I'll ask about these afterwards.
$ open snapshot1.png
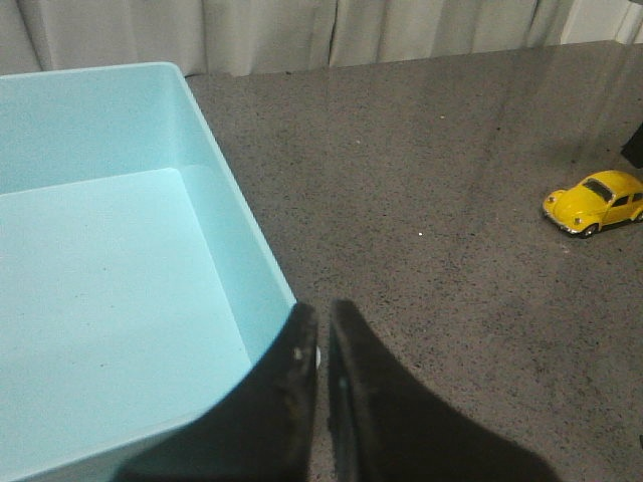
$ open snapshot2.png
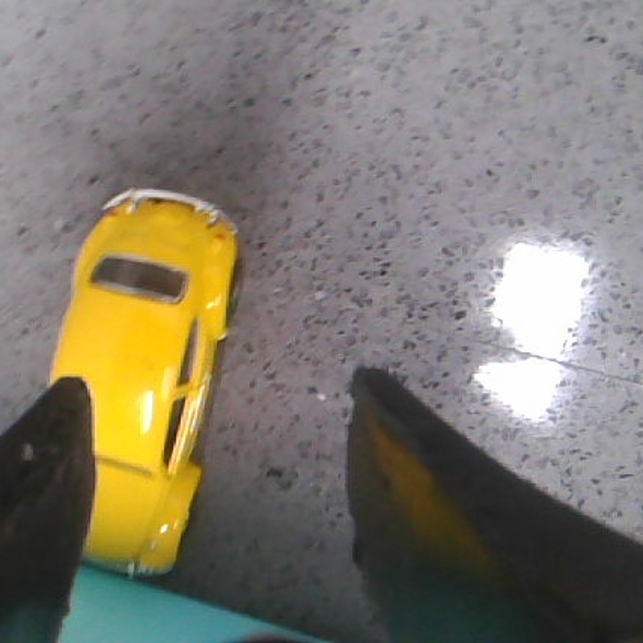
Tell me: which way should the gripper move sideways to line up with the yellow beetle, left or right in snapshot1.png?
right
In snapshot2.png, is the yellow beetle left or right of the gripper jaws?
left
